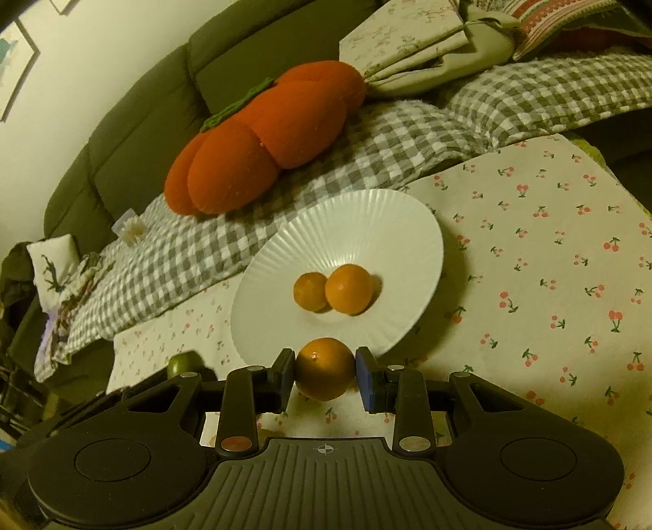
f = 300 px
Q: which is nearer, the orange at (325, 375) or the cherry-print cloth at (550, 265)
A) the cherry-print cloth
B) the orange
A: B) the orange
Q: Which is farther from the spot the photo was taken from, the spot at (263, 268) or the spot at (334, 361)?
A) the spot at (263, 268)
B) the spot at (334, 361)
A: A) the spot at (263, 268)
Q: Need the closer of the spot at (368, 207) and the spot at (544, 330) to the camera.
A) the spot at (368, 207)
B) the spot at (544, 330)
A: B) the spot at (544, 330)
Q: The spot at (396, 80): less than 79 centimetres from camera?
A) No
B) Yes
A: B) Yes
